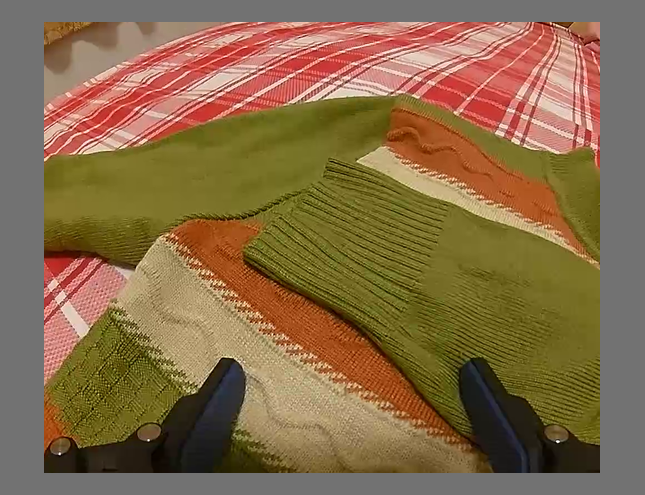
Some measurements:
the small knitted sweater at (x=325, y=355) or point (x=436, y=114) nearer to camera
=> the small knitted sweater at (x=325, y=355)
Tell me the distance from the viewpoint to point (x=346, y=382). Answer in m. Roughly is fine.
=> 0.10 m
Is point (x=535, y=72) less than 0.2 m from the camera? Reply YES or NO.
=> NO
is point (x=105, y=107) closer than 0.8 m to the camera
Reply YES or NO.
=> YES
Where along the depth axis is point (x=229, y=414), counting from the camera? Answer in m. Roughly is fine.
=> 0.09 m
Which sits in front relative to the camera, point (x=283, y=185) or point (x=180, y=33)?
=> point (x=283, y=185)
